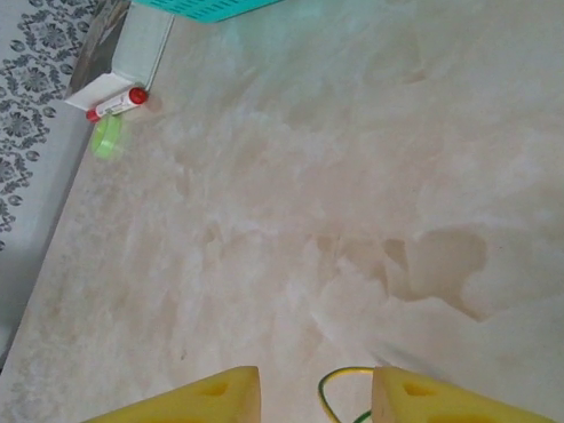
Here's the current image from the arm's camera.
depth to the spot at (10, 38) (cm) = 56.1
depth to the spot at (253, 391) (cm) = 8.2
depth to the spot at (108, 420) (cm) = 7.0
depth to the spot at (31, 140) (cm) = 58.6
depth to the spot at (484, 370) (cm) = 12.0
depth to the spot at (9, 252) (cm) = 58.9
